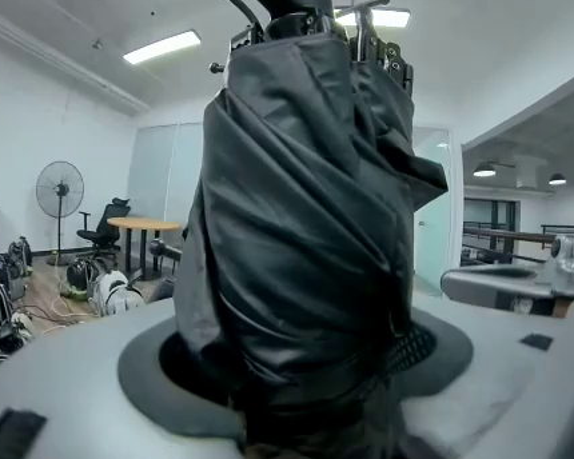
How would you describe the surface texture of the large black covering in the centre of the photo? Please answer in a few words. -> Creased, with a slight sheen
Report the depth value at the surface at (198, 90). Use m. Return JSON. -> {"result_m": 2.89}
Please report the distance between the lens and the spot near (302, 236). Use m. Return JSON. -> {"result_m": 0.07}
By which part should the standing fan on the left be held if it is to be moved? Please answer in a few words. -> By its upright pole
Depth estimate for the surface at (438, 103), please. Use m. Return JSON. -> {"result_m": 2.16}
What's the distance between the spot near (302, 236) and the surface at (463, 112), in m? Return JSON. -> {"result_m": 3.71}
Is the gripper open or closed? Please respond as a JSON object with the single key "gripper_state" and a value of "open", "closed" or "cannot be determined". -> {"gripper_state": "cannot be determined"}
